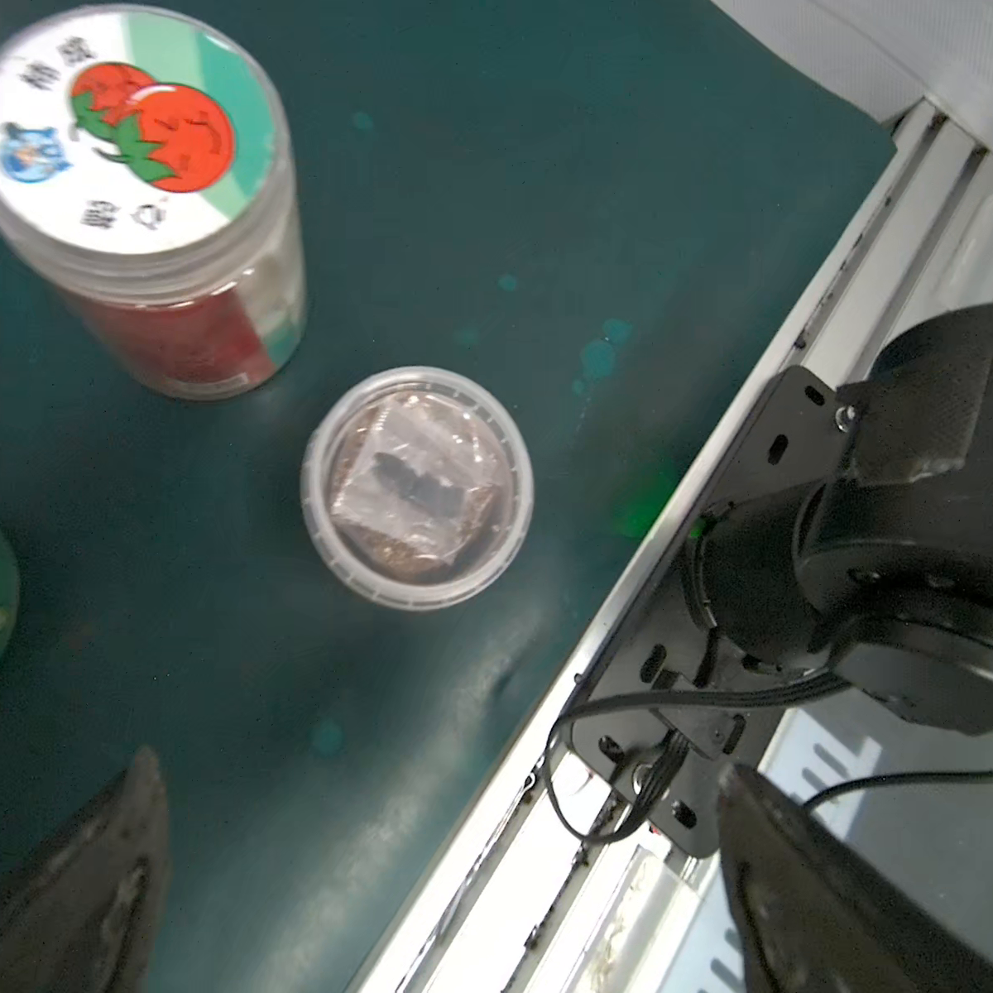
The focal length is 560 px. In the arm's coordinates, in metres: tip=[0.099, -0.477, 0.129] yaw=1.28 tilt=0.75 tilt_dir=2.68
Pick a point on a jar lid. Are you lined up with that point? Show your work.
Jar lid: pixel (124, 129)
Going straight down, the gripper lands at: (392, 712)
Error right in the picture ≈ -0.083 m
Error up in the picture ≈ 0.149 m
Picture right, in the arm's axes = (cos(yaw), sin(yaw)) = (cos(1.28), sin(1.28)) = (0.287, 0.958)
Picture up, in the arm's axes = (-sin(yaw), cos(yaw)) = (-0.958, 0.287)
Move = error right * picture right + error up * picture up = -0.083 * (0.287, 0.958) + 0.149 * (-0.958, 0.287) = (-0.167, -0.037) m
New position = tip + move = (0.099, -0.477) + (-0.167, -0.037) = (-0.068, -0.514) m
Length of the move = sqrt((-0.167)^2 + (-0.037)^2) = 0.171 m
Lined up (within 0.02 m)? 0.171 >= 0.02, so no
